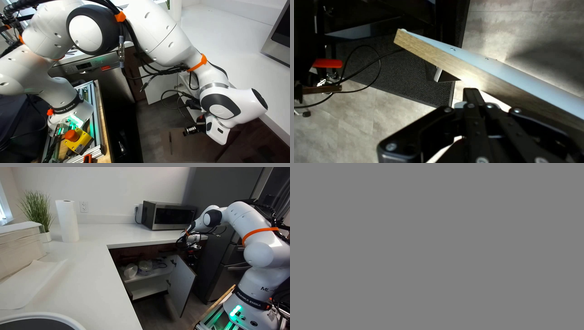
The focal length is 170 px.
- I want to know how far the mat @ <402, 75> is from the camera. Answer in a sentence.
- The range from the camera to the mat @ <402, 75> is 108.4 cm.
- For this photo, is pixel <400, 101> or pixel <553, 59> closer to the camera? Answer in a sentence.
- Between pixel <400, 101> and pixel <553, 59>, the one more in the foreground is pixel <553, 59>.
- From the camera, how far is pixel <358, 126>? Answer in a sentence.
- Looking through the camera, pixel <358, 126> is about 136.2 cm away.
